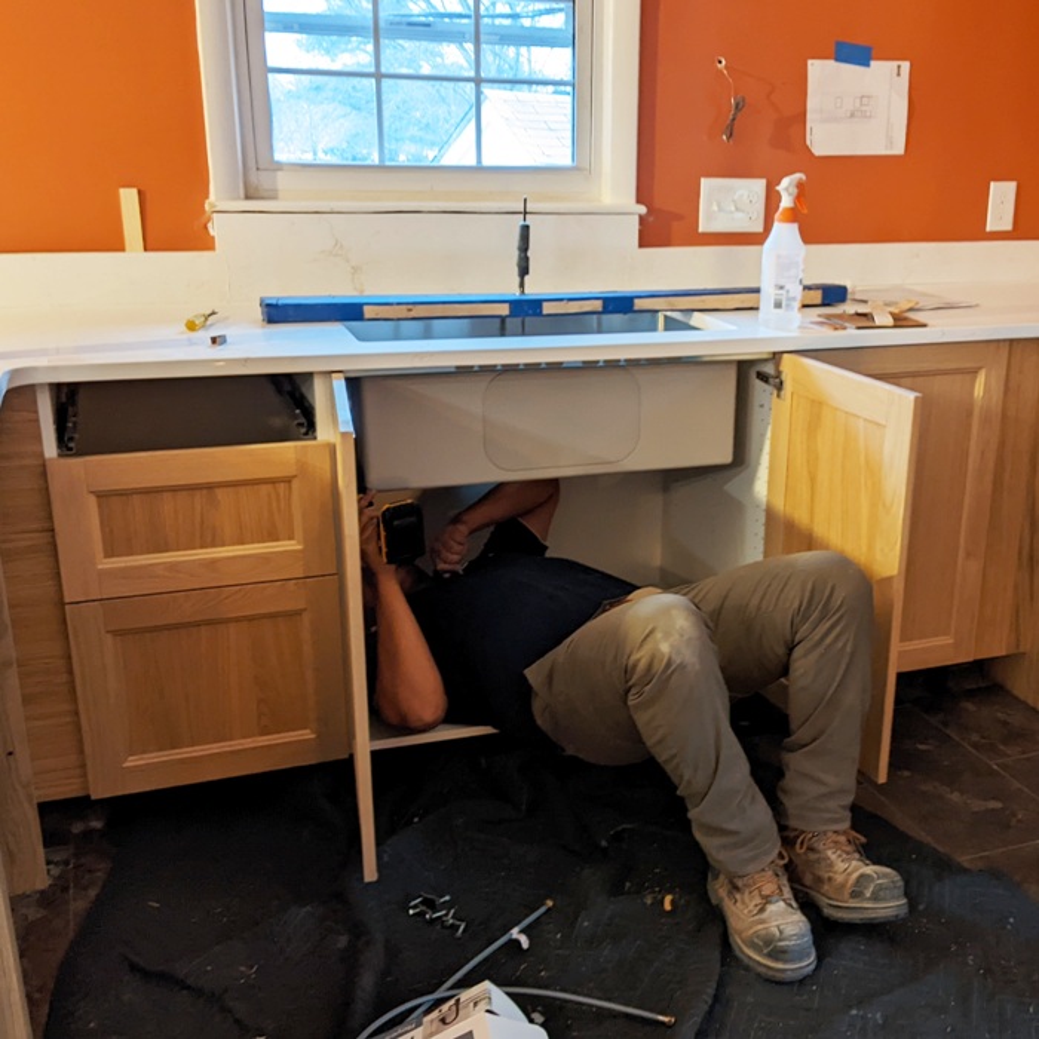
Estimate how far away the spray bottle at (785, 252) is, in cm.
187.5
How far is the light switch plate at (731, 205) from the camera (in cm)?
229.5
